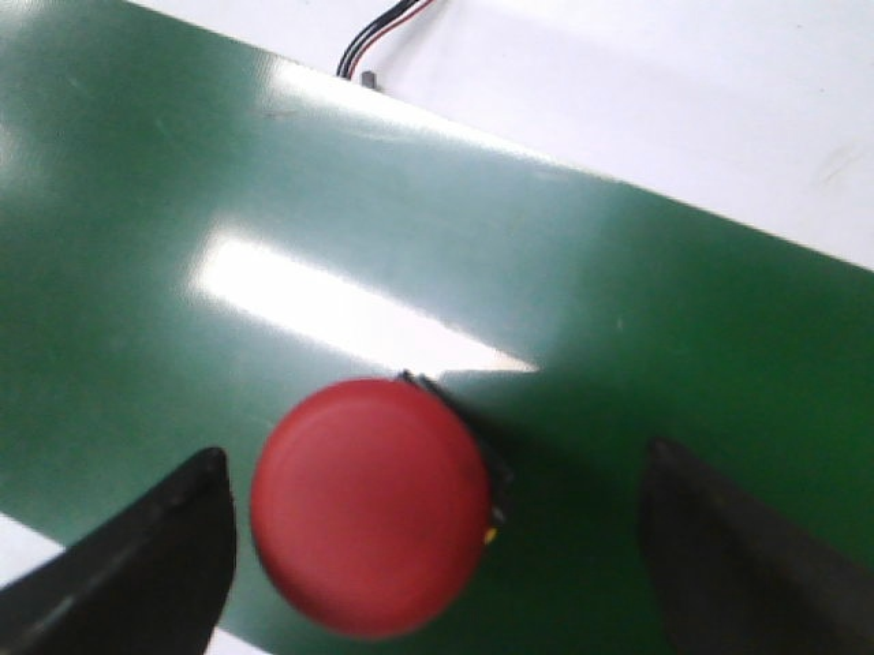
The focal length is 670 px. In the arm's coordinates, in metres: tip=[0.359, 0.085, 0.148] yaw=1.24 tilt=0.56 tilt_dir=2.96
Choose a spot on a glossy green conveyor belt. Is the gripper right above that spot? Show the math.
Glossy green conveyor belt: pixel (159, 139)
Spot straight below the gripper: (449, 496)
Error right in the image: about -0.088 m
Error up in the image: about 0.098 m
Image right, in the arm's axes = (cos(yaw), sin(yaw)) = (cos(1.24), sin(1.24)) = (0.325, 0.946)
Image up, in the arm's axes = (-sin(yaw), cos(yaw)) = (-0.946, 0.325)
Move = error right * image right + error up * image up = -0.088 * (0.325, 0.946) + 0.098 * (-0.946, 0.325) = (-0.121, -0.051) m
New position = tip + move = (0.359, 0.085) + (-0.121, -0.051) = (0.238, 0.034) m
Distance to move = sqrt((-0.121)^2 + (-0.051)^2) = 0.131 m
Lined up (within 0.02 m)? 0.131 >= 0.02, so no
